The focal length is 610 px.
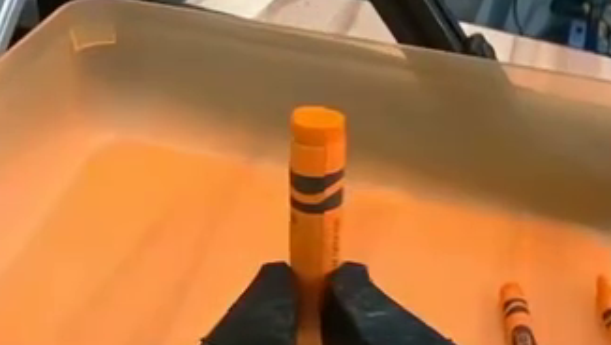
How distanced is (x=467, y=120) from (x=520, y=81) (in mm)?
25

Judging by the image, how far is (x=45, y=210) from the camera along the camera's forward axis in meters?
0.236

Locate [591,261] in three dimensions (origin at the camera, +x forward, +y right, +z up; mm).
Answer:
(253, 115, -36)

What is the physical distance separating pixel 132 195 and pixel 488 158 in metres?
0.151

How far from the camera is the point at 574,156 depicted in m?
0.254

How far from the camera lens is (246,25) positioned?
0.829ft

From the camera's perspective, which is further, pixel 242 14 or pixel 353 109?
pixel 242 14

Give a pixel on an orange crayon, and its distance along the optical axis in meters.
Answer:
(313, 182), 0.095 meters

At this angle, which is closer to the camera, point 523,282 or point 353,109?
point 523,282

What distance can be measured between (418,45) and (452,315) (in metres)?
0.113

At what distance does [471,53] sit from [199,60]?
0.114m

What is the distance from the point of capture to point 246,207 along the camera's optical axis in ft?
0.843

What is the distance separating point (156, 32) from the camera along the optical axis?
25.9cm

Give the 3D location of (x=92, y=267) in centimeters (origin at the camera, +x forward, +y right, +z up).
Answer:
(21.9, -7.9, -3.5)

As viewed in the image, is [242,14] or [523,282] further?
[242,14]

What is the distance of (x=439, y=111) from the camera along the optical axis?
0.257 meters

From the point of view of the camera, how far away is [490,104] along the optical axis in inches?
9.91

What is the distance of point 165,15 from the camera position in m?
0.254
